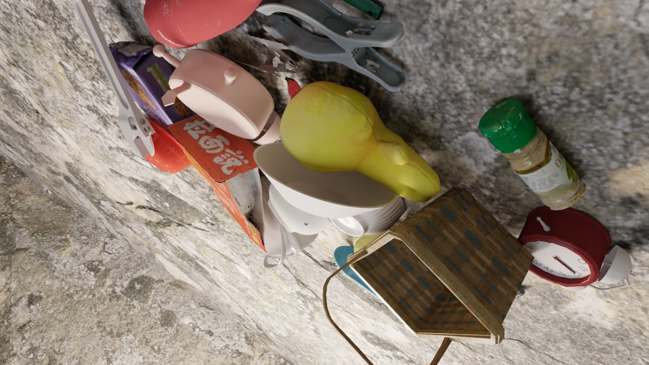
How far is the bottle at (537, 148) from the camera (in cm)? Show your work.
Edge pixels: (492, 106), (577, 202)
Physical span parallel to the image plane ≈ 11.5 cm
Span in the image = √((577 - 492)² + (202 - 106)²) = 128 px
Focal length ≈ 470 px
Depth = focal length × physical span / span in the image = 470 × 11.5 / 128 = 42.2 cm
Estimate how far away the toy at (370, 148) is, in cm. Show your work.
Edge pixels: (280, 128), (438, 176)
Physical span parallel to the image plane ≈ 18.4 cm
Span in the image = √((438 - 280)² + (176 - 128)²) = 165 px
Depth = focal length × physical span / span in the image = 470 × 18.4 / 165 = 52.4 cm
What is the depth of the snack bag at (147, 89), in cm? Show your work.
Edge pixels: (132, 41), (172, 124)
Physical span parallel to the image plane ≈ 14.7 cm
Span in the image = √((172 - 132)² + (124 - 41)²) = 92 px
Depth = focal length × physical span / span in the image = 470 × 14.7 / 92 = 75.1 cm
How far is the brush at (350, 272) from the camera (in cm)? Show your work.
Edge pixels: (350, 246), (376, 297)
Physical span parallel to the image plane ≈ 10.2 cm
Span in the image = √((376 - 350)² + (297 - 246)²) = 57 px
Depth = focal length × physical span / span in the image = 470 × 10.2 / 57 = 84.1 cm
